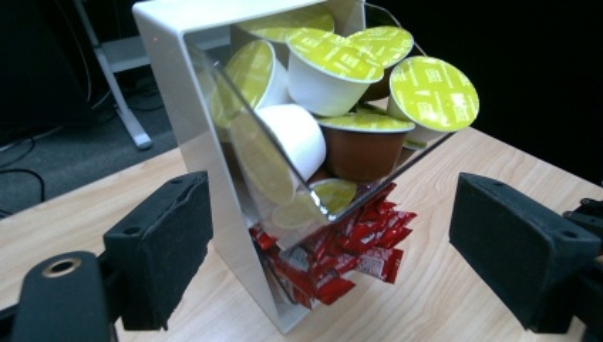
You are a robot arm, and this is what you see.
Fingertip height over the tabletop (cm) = 22
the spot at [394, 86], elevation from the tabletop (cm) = 22
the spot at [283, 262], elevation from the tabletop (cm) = 11
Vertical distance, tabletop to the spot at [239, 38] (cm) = 24
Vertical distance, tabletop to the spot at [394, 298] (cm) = 0
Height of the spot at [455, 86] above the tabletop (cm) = 22
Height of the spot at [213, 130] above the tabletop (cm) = 20
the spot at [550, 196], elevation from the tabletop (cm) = 0
